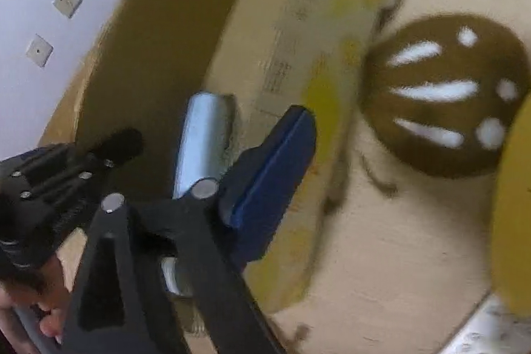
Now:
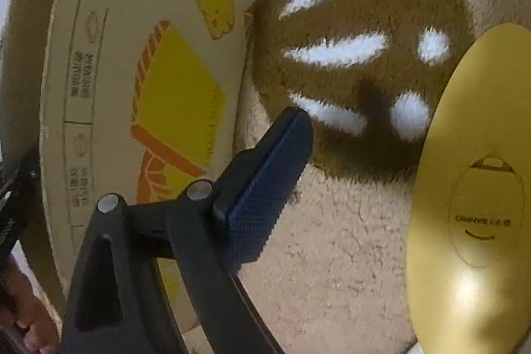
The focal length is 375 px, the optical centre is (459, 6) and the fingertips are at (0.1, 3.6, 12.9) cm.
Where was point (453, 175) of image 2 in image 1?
[524, 165]
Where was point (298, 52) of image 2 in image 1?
[406, 90]
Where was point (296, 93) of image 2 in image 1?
[401, 118]
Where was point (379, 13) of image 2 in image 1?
[469, 68]
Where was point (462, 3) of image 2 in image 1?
[526, 65]
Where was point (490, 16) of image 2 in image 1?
out of view
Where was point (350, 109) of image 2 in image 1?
[448, 129]
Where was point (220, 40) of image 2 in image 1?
[346, 76]
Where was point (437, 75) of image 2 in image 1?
[510, 108]
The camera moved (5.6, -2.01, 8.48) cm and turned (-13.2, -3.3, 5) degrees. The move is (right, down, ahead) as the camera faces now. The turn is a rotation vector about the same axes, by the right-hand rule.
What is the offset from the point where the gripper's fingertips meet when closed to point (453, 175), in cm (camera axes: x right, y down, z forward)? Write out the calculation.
Match in image 1: (524, 165)
Lens distortion: large, but it has little effect on this depth
With the camera's turn undone = (524, 165) rotated by (13.2, 3.3, -5) degrees = (551, 65)
Shift in y = 65 - 175 = -110 px
Pixels from centre = 65 - 6 = 59 px
Depth = (focal length × move down - pixels from centre × move ahead) / shift = (375 × (-2.01) - 59 × 8.48) / (-110) = (-753.75 - 500.32) / (-110) = -1254.07 / (-110) = 11.4 cm
Right of the camera ≈ -0.2 cm
Down from the camera ≈ 5.5 cm
Offset = (right, down, depth) - fingertips = (-0.2, 5.5, 11.4) - (0.1, 3.6, 12.9) = (-0.3, 1.9, -1.5) cm
Would closing now pinch that exact spot? maybe
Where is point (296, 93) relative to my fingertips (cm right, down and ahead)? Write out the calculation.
Match in image 1: (401, 118)
Lens distortion: too large to triangulate
Depth ≈ 15.6 cm
Right of the camera ≈ -7.4 cm
Down from the camera ≈ 4.0 cm
Offset = (right, down, depth) - fingertips = (-7.4, 4.0, 15.6) - (0.1, 3.6, 12.9) = (-7.5, 0.4, 2.7) cm
Would closing now pinch that exact spot? no
